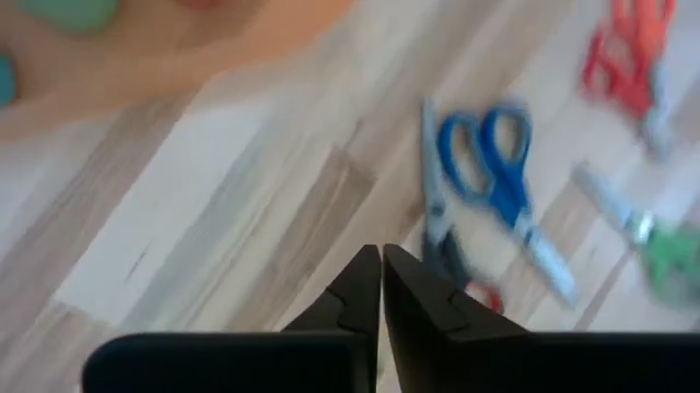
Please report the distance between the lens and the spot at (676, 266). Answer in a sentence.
The spot at (676, 266) has a depth from the camera of 12.4 in.

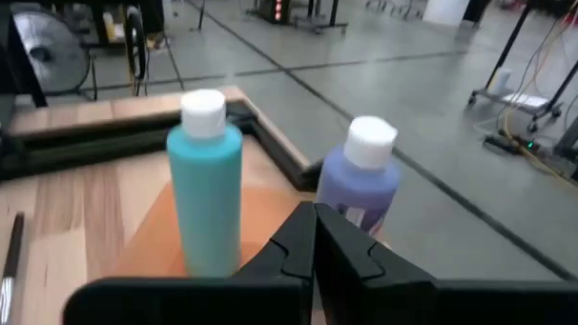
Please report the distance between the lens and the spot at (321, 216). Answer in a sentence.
The spot at (321, 216) has a depth from the camera of 3.6 in.

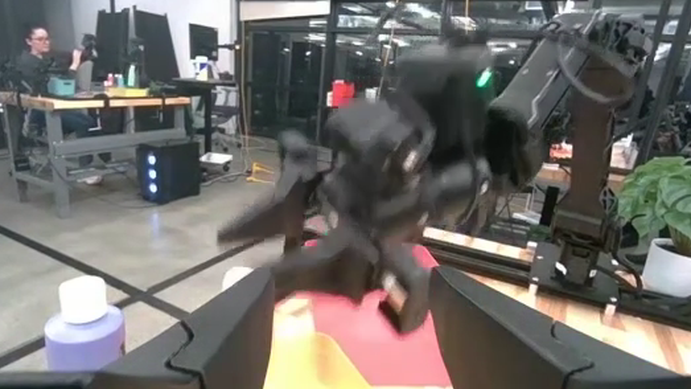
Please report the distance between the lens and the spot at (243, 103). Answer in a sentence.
The spot at (243, 103) has a depth from the camera of 212.8 in.

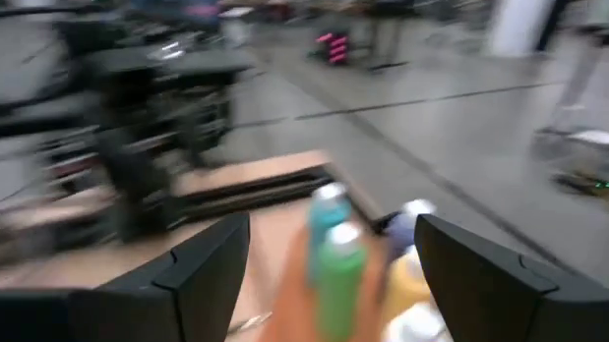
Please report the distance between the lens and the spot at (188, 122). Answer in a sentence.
The spot at (188, 122) has a depth from the camera of 13.4 in.

